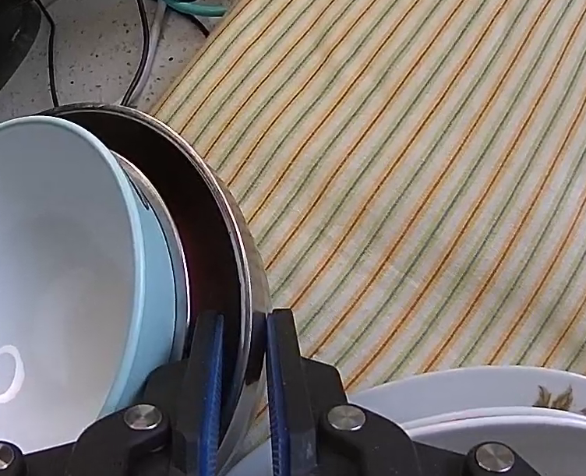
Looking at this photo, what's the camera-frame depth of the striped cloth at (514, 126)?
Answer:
7.0 in
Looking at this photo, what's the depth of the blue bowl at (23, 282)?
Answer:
5.5 in
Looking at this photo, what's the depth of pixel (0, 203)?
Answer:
5.4 in
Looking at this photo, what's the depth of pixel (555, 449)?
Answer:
4.1 in
